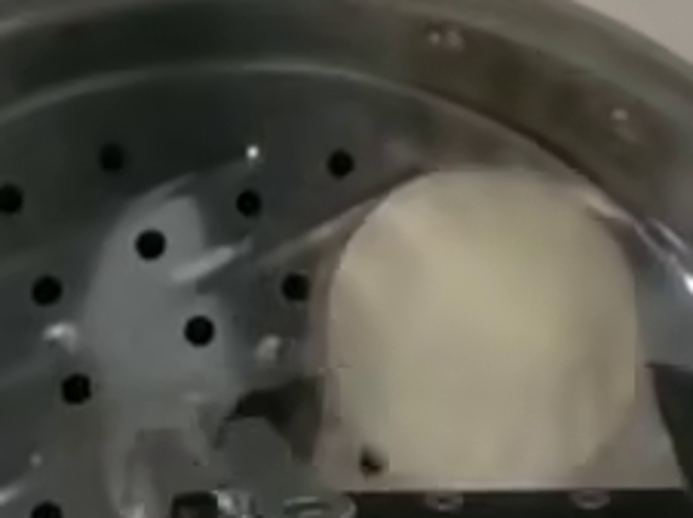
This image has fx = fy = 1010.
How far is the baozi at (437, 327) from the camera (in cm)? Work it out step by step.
Real size ≈ 7.5 cm
Edges: (326, 327), (639, 327)
Size in pixels = 639 − 326 = 313 px
Distance = focal length × real size ÷ size in pixels = 1010 × 7.5 ÷ 313 = 24.2 cm
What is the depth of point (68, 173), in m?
0.236
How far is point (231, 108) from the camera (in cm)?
24.8
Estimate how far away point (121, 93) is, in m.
0.241
